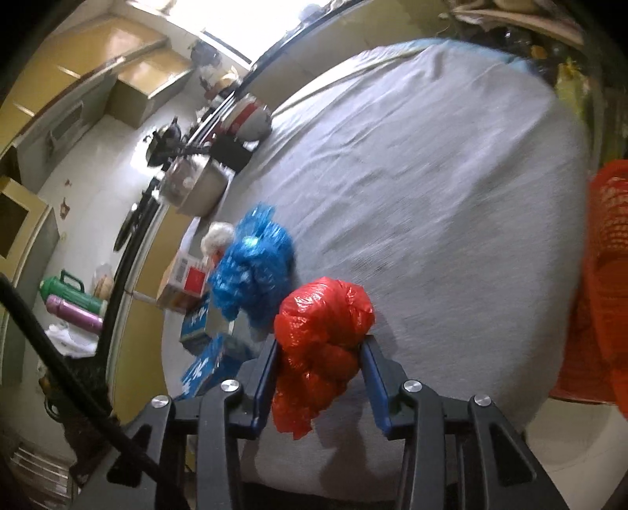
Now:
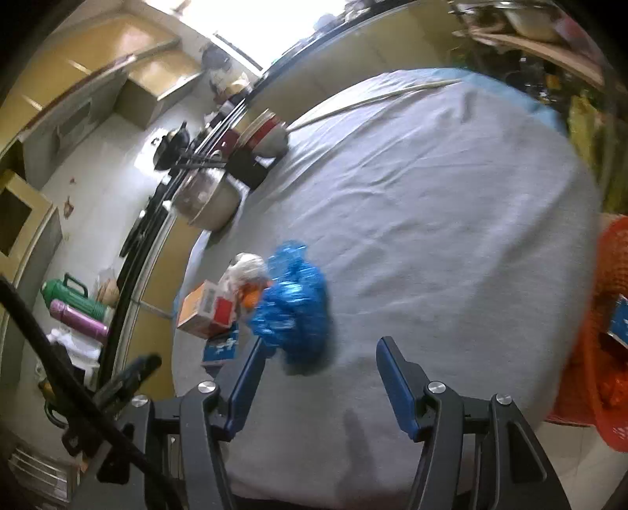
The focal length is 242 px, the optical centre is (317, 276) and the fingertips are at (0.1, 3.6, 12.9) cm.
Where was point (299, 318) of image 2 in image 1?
[254, 271]
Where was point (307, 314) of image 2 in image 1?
[263, 267]
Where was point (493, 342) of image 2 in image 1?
[471, 283]
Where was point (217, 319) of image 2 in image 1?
[187, 288]
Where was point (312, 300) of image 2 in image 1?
[270, 253]
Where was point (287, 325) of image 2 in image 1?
[242, 278]
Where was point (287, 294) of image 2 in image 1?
[244, 249]
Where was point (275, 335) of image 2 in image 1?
[229, 291]
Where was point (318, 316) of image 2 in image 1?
[276, 270]
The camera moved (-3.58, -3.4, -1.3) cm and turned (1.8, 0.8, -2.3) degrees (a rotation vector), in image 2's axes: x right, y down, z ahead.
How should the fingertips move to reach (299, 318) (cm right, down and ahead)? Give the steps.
Same point in image 1: (254, 271)
Lens distortion: small
Without the rotation = (254, 271) rotated by (-1.8, -0.8, 2.3) degrees = (251, 276)
Disparity in x = 251 - 299 = -48 px
Pixels from centre = 251 - 317 = -66 px
Depth = (focal length × move right - pixels from centre × move ahead) / disparity = (242 × (-3.58) - (-66) × (-1.3)) / (-48) = (-866.36 - 85.8) / (-48) = -952.16 / (-48) = 19.8 cm
Right of the camera = (x - centre x) × depth / focal length = (299 - 317) × 19.8 / 242 = -1.5 cm
Down from the camera = (y - centre y) × depth / focal length = (318 - 276) × 19.8 / 242 = 3.4 cm
Offset = (right, down, depth) - fingertips = (-1.5, 3.4, 19.8) - (0.1, 3.6, 12.9) = (-1.6, -0.2, 6.9) cm
Between the fingers? no
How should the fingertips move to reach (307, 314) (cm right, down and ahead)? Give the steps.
Same point in image 1: (263, 267)
Lens distortion: small
Without the rotation = (263, 267) rotated by (-1.8, -0.8, 2.3) degrees = (260, 272)
Disparity in x = 260 - 307 = -47 px
Pixels from centre = 260 - 317 = -57 px
Depth = (focal length × move right - pixels from centre × move ahead) / disparity = (242 × (-3.58) - (-57) × (-1.3)) / (-47) = (-866.36 - 74.1) / (-47) = -940.46 / (-47) = 20.0 cm
Right of the camera = (x - centre x) × depth / focal length = (307 - 317) × 20.0 / 242 = -0.8 cm
Down from the camera = (y - centre y) × depth / focal length = (314 - 276) × 20.0 / 242 = 3.1 cm
Offset = (right, down, depth) - fingertips = (-0.8, 3.1, 20.0) - (0.1, 3.6, 12.9) = (-0.9, -0.5, 7.1) cm
Between the fingers? no
